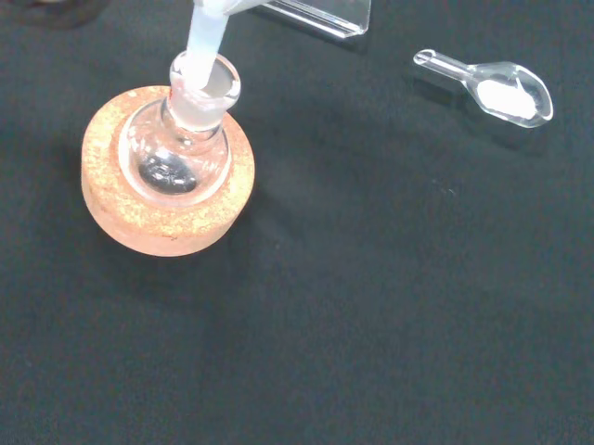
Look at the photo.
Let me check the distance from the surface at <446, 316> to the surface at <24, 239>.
My estimate is 21.9 cm.
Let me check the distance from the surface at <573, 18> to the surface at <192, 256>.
My estimate is 38.3 cm.
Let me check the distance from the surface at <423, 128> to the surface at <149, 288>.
My estimate is 20.1 cm.
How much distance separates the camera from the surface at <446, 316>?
31.9 cm.
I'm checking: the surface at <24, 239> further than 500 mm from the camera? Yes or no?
No
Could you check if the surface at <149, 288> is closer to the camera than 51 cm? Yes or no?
Yes
